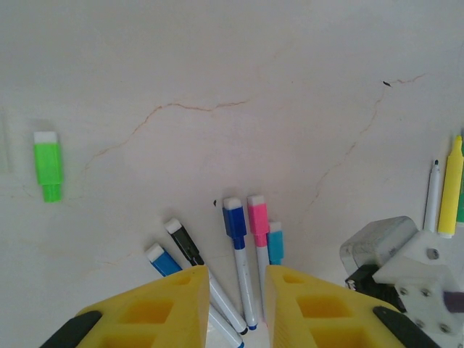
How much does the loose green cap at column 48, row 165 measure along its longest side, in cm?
Roughly 4.1 centimetres at its longest.

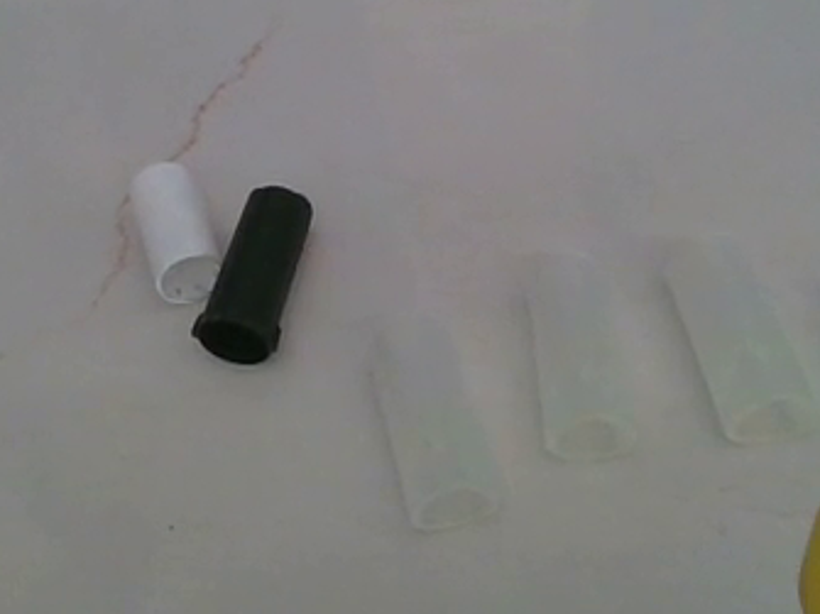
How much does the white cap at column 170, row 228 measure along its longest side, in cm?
Roughly 3.3 centimetres at its longest.

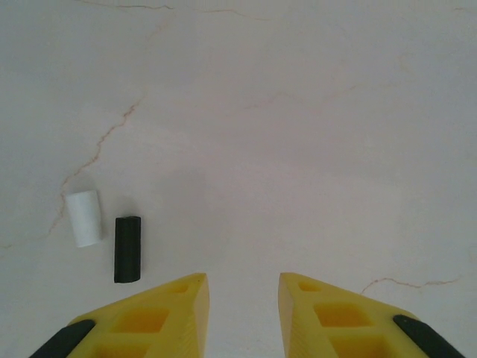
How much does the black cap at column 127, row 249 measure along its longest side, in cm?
Roughly 3.9 centimetres at its longest.

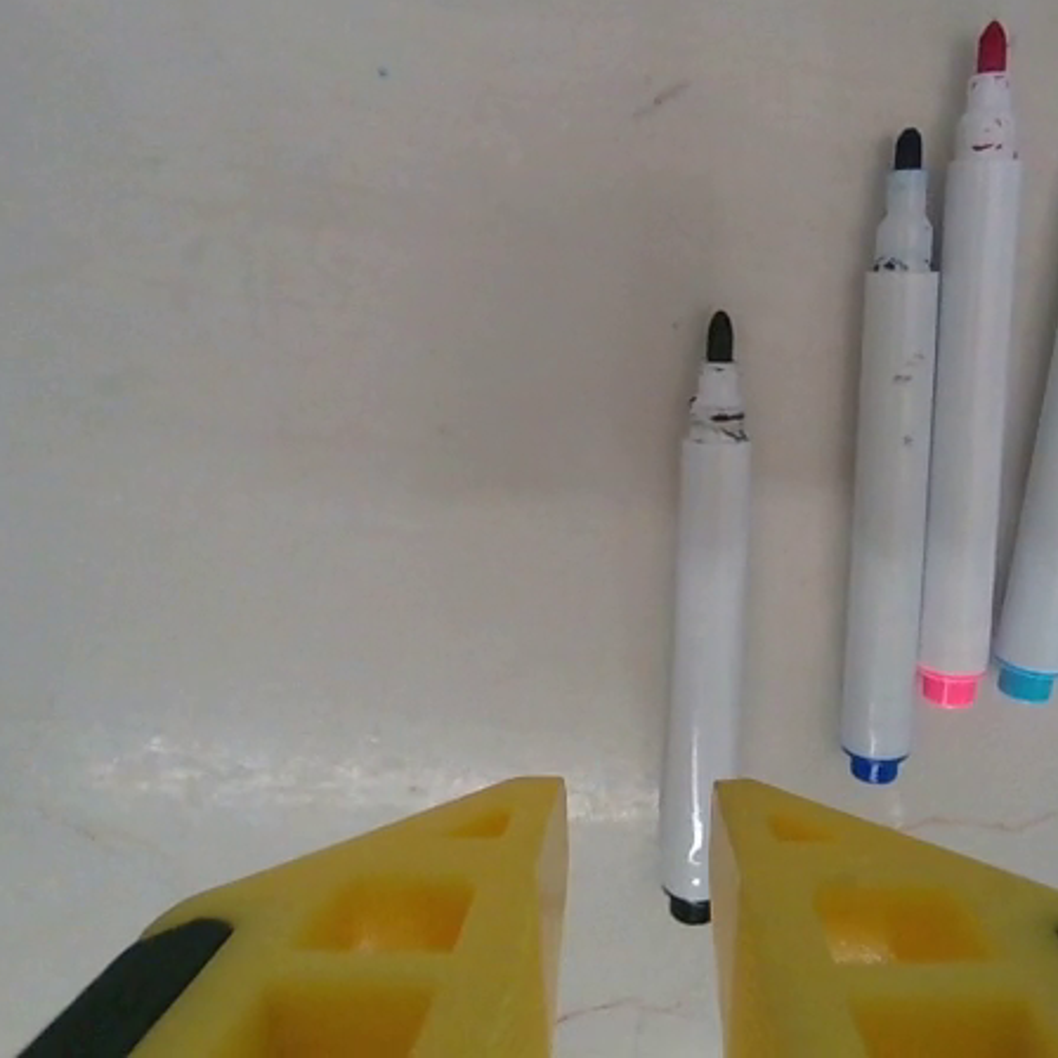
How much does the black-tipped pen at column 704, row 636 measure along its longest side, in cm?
Roughly 8.8 centimetres at its longest.

